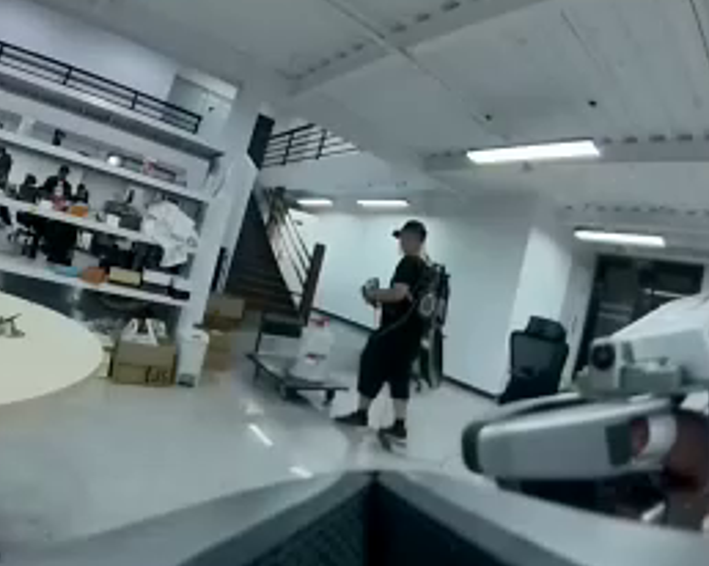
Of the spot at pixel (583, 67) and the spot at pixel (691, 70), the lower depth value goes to the spot at pixel (691, 70).
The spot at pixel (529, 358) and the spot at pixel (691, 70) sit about 230 centimeters from each other.
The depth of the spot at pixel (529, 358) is 299 centimeters.
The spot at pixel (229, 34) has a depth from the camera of 312 centimeters.
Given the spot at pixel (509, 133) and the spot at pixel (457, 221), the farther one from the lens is the spot at pixel (457, 221).
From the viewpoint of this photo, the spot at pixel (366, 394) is 301 centimeters away.
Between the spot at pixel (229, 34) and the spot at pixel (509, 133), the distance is 277 centimeters.
